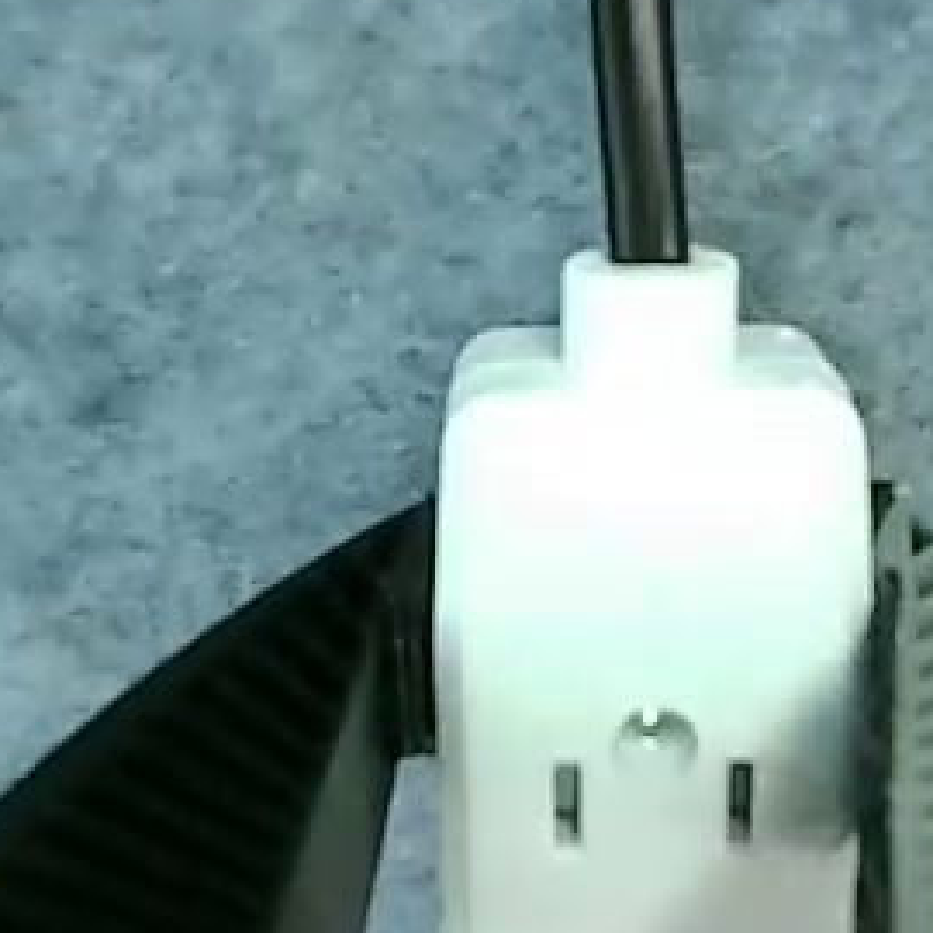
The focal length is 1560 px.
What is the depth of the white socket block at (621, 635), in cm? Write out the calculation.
Physical size: about 3.0 cm
Edges: (433, 632), (861, 641)
Size in the image = sqrt((861 - 433)^2 + (641 - 632)^2) = 428 px
Depth = focal length * physical size / size in the image = 1560 * 3.0 / 428 = 10.9 cm
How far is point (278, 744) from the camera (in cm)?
10.2
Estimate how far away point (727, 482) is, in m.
0.107
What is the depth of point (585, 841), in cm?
11.4
